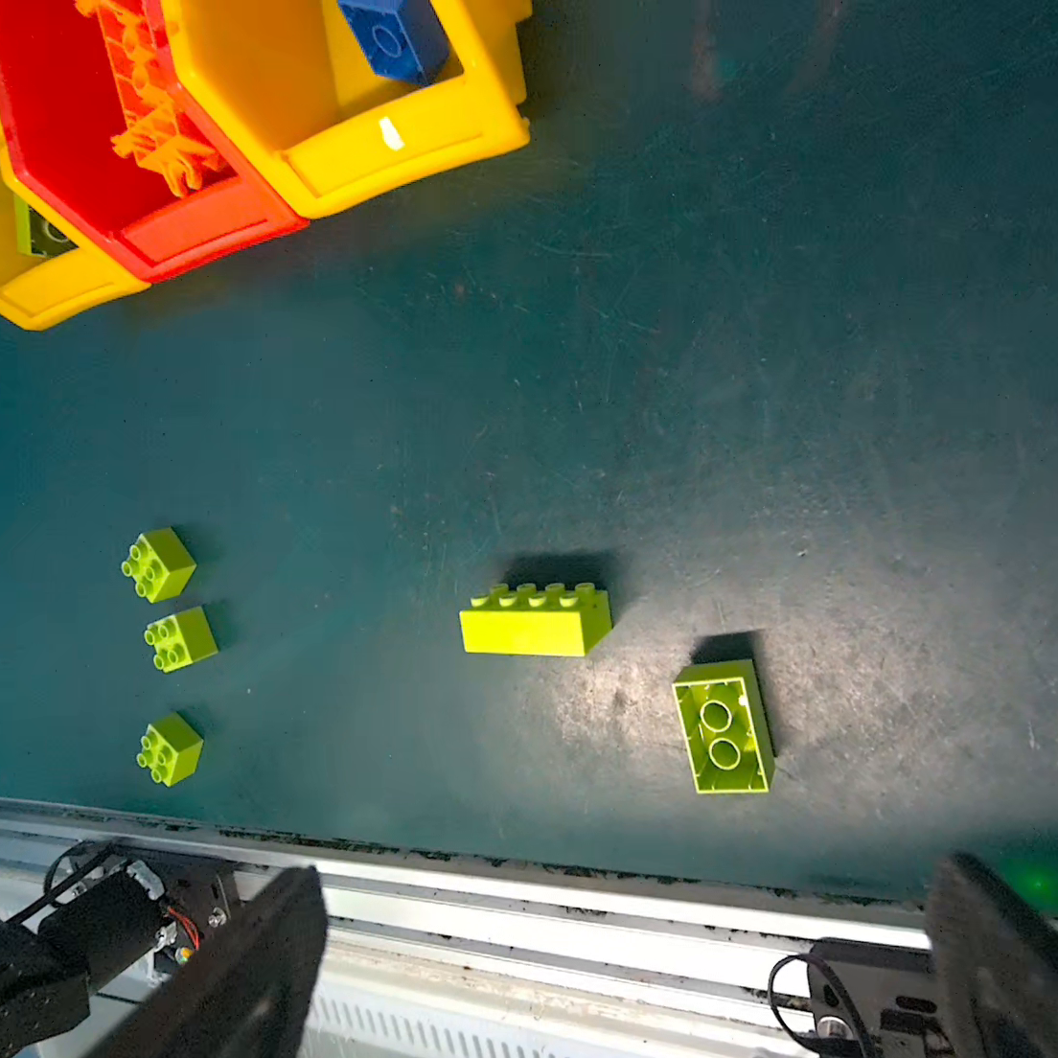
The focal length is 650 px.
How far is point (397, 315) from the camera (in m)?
0.33
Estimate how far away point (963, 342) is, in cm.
23.0
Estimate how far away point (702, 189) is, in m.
0.26
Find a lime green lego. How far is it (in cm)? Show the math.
Position in the image: (717, 688)
Edge pixels: (710, 664), (739, 793)
Size in pixels = sqrt((739 - 710)^2 + (793 - 664)^2) = 132 px
True size ≈ 5.3 cm
Distance from the camera = focal length * true size / size in pixels = 650 * 5.3 / 132 = 26.1 cm
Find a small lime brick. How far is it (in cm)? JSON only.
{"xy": [180, 636], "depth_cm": 41.4}
